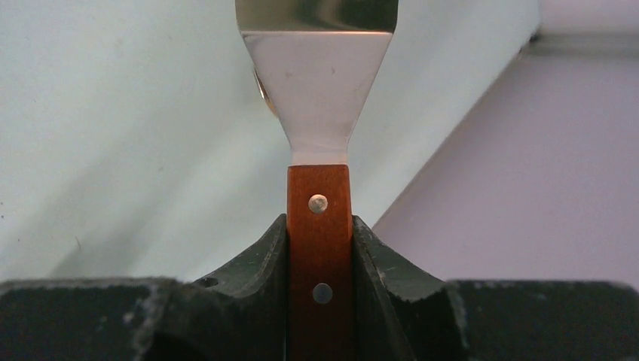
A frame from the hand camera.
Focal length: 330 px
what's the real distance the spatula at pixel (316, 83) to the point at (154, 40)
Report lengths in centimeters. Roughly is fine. ~21 cm
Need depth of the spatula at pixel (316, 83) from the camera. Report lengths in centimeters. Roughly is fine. Maybe 11 cm.
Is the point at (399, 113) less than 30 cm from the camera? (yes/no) no
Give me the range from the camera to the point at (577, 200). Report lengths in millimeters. Around 378 mm.
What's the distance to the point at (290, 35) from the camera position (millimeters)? Close to 95 mm.
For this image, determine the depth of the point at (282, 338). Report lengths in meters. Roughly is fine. Looks like 0.10 m.
